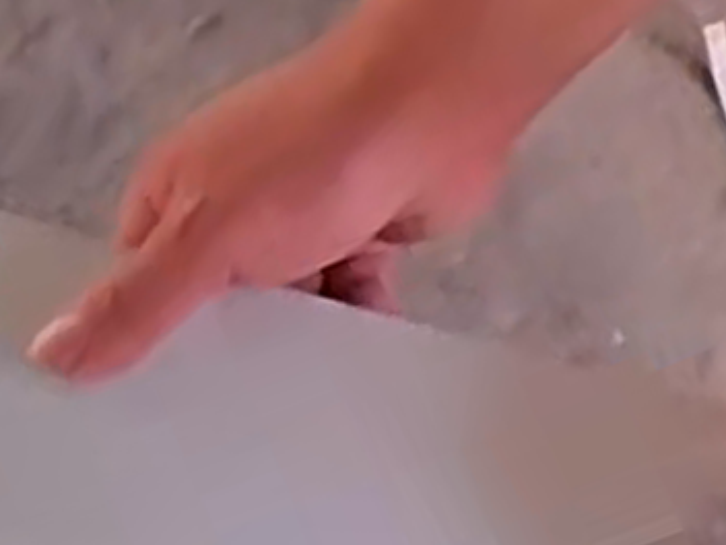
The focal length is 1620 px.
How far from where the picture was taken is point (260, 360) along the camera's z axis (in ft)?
1.516

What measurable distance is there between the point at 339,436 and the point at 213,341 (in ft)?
0.162

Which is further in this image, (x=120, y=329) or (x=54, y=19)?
(x=54, y=19)

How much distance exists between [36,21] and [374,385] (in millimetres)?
1211

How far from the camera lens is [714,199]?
1.486 m

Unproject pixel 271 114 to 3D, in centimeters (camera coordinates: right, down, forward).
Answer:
(-2.5, -4.3, 43.5)

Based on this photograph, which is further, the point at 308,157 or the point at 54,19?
the point at 54,19

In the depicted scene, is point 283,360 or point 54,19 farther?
point 54,19

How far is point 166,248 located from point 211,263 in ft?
0.046

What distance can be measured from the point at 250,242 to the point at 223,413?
2.09 inches

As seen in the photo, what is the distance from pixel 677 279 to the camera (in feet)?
4.767

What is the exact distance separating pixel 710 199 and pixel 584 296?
15.3 centimetres

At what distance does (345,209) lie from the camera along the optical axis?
0.438 m

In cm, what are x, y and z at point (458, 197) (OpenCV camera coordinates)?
(2.7, -2.1, 46.0)

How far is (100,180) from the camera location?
1.532 meters

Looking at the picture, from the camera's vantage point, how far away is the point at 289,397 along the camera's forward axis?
0.459 meters

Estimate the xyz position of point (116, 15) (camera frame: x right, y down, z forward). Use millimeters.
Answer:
(-249, -259, 1611)

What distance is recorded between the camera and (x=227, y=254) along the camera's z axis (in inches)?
17.18

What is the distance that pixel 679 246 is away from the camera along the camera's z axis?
146.1 centimetres

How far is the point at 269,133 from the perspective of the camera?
43.4 cm

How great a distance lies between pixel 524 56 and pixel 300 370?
109 mm
